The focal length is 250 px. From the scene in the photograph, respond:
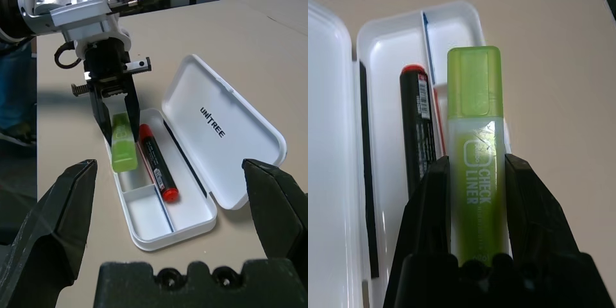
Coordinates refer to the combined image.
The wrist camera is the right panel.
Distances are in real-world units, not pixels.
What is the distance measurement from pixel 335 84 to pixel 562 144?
14.7 cm

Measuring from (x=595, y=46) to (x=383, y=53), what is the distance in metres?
0.149

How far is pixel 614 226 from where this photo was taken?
0.139 metres

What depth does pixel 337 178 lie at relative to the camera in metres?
0.143

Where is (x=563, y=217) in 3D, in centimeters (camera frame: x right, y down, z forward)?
(3.3, 2.0, 8.2)

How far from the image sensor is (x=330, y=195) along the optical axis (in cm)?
13.6

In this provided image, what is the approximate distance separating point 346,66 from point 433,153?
0.291 ft

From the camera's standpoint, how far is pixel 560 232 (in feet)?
0.248

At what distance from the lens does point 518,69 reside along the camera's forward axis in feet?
0.568

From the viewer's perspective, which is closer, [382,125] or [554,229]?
[554,229]

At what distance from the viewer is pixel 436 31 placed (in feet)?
0.608

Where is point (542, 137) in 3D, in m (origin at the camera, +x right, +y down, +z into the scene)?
(0.050, -0.010, 0.157)

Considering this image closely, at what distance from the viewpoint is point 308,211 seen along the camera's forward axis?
0.124 m

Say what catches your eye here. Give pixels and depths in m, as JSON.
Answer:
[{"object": "lime-green highlighter", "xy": [474, 138], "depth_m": 0.111}]

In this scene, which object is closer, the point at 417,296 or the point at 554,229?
the point at 417,296

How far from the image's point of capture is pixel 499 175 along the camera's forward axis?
0.359ft

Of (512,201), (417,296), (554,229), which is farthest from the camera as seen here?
(512,201)

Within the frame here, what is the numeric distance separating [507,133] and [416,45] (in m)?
0.093
